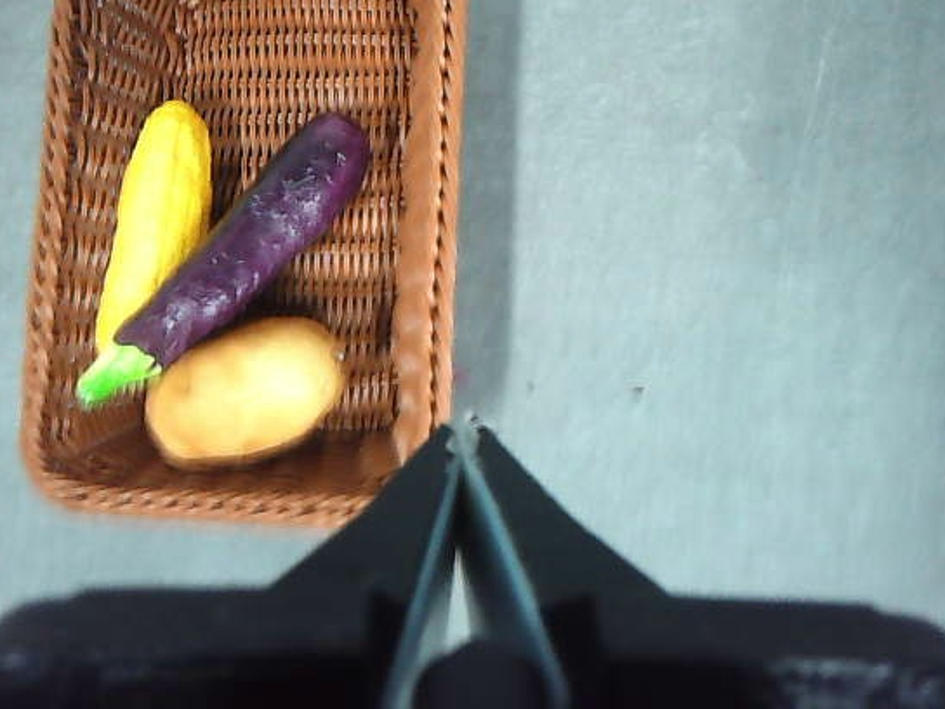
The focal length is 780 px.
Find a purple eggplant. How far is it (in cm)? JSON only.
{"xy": [251, 244], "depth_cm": 34.4}
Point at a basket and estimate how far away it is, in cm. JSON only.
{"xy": [424, 223], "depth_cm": 34.2}
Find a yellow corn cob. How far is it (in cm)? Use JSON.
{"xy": [155, 216], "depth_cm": 35.8}
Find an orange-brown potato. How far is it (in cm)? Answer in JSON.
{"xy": [244, 390], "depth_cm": 32.8}
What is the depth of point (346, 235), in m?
0.399
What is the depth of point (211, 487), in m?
0.338
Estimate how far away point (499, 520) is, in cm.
9.4
